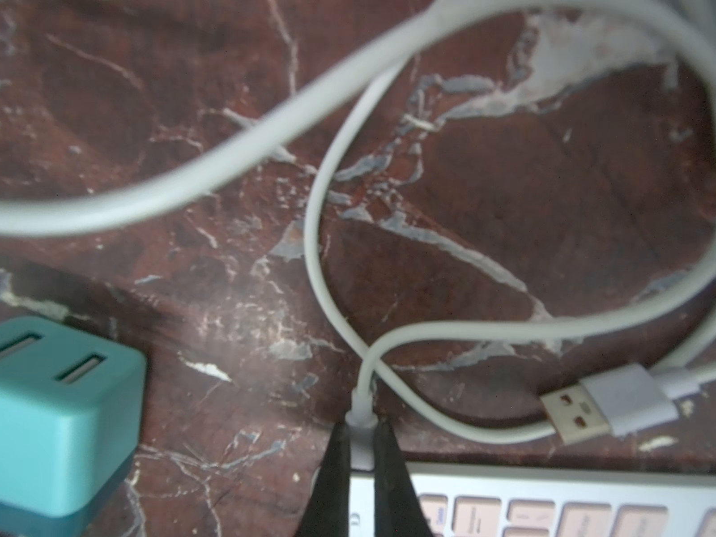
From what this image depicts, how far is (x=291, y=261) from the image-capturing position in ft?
0.275

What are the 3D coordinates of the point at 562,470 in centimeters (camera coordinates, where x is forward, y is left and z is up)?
(9.7, -6.6, -6.1)

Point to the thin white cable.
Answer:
(312,241)

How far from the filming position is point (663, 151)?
71 mm

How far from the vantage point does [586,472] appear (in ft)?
0.319

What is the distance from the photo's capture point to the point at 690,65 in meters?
0.065

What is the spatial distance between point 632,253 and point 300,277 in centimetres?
8.8

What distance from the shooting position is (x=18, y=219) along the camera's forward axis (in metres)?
0.083

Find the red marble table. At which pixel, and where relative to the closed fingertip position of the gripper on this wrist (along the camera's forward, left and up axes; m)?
[170, 117], offset (-0.021, 0.048, 0.084)

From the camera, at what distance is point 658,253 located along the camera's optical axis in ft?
0.255

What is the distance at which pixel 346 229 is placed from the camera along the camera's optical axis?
81mm

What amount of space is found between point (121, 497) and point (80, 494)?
43 mm

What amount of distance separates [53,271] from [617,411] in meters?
0.162

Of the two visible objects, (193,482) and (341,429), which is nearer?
(341,429)

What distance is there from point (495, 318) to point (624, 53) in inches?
2.52

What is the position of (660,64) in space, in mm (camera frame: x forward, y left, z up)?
(66, -67, 42)

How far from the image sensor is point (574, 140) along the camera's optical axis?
0.071 metres

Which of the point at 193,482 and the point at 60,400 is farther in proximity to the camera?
the point at 193,482
